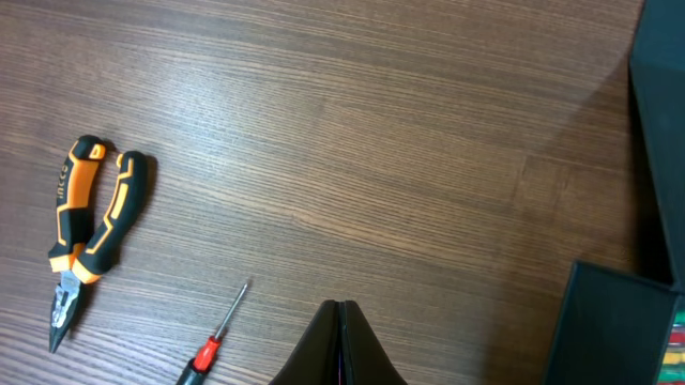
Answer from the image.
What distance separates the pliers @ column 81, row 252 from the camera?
0.251 m
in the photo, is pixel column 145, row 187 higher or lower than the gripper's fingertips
higher
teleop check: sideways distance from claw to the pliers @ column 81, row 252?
left by 0.190 m
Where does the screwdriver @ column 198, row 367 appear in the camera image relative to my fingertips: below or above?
below
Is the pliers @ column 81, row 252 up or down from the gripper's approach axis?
down
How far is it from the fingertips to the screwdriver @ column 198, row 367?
0.220 m
